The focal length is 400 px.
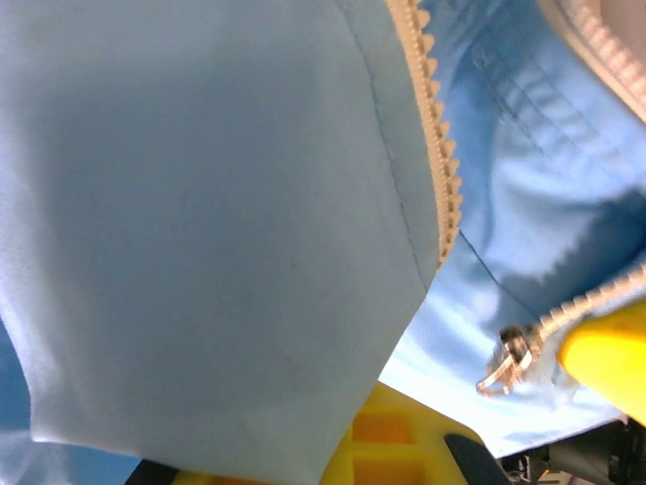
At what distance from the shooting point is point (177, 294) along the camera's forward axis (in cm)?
6.4

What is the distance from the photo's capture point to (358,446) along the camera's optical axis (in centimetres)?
6.1

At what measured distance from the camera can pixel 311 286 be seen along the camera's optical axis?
0.073 m

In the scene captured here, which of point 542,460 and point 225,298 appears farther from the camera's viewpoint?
point 542,460

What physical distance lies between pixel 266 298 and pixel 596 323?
0.328ft

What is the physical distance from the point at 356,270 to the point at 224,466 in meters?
0.041

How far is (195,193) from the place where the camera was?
2.58 inches

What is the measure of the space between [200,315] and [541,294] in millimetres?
114

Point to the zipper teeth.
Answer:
(439, 172)

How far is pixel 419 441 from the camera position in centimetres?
6.3

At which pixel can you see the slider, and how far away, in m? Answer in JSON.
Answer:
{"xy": [502, 361], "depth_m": 0.122}

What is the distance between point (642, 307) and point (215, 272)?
123 mm

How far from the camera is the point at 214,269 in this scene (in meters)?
0.065

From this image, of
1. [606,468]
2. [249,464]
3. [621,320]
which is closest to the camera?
[249,464]

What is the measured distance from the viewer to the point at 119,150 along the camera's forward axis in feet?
0.212

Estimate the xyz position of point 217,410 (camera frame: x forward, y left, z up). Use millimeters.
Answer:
(62, 15, -26)

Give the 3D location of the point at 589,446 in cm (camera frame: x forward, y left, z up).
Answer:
(35.1, -24.4, -17.9)

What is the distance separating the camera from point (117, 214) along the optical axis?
0.065 metres

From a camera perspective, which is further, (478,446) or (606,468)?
(606,468)
